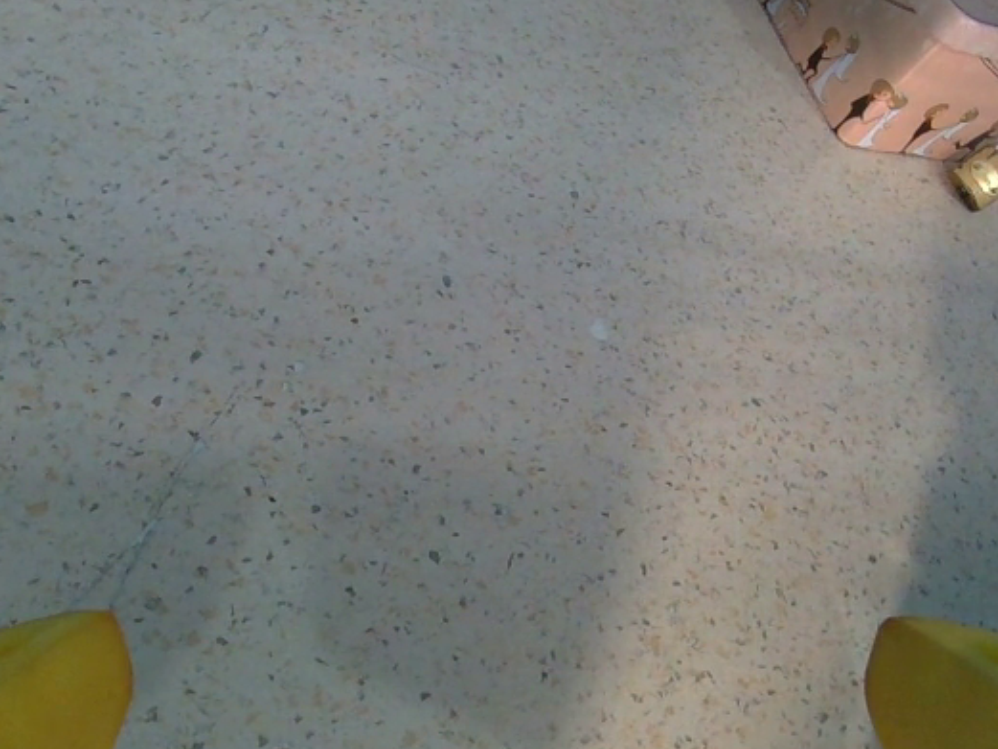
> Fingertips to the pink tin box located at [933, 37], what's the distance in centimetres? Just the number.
41.8
